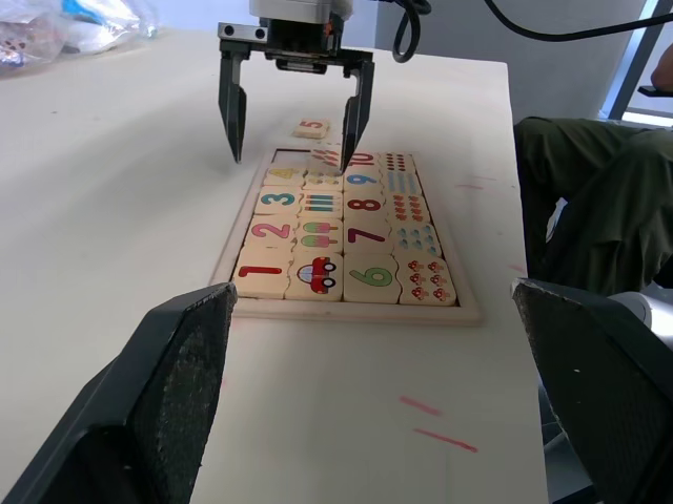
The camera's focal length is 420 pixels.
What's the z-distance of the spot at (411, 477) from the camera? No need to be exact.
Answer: The camera's distance to the spot at (411, 477) comes out to 135 millimeters.
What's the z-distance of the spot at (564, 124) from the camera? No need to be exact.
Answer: The camera's distance to the spot at (564, 124) comes out to 926 millimeters.
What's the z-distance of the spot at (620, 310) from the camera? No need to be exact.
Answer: The camera's distance to the spot at (620, 310) comes out to 74 millimeters.
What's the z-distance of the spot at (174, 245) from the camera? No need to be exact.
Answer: The camera's distance to the spot at (174, 245) comes out to 232 millimeters.
